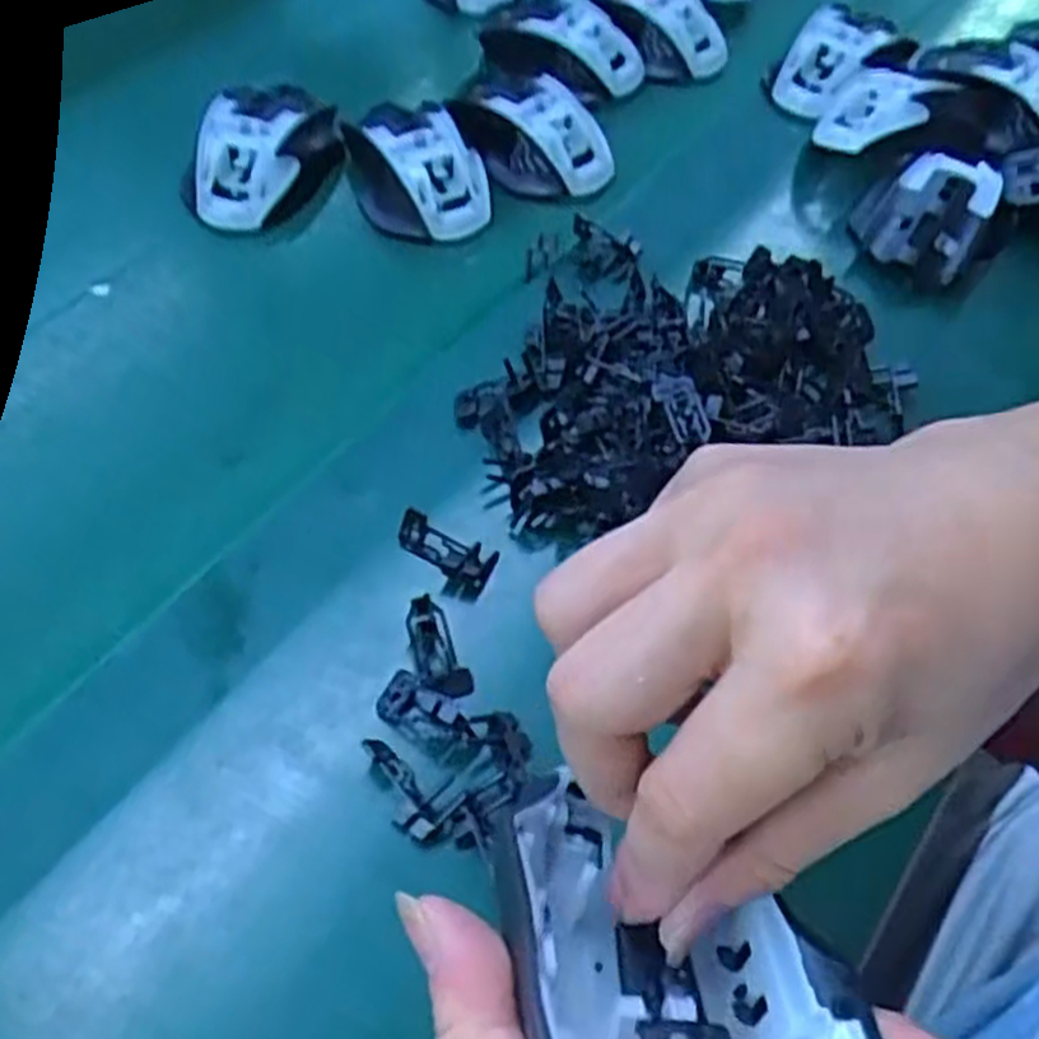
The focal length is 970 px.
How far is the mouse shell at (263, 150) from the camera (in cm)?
59.7
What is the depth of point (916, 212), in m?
0.55
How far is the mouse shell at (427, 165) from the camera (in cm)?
59.0
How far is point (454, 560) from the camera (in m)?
0.42
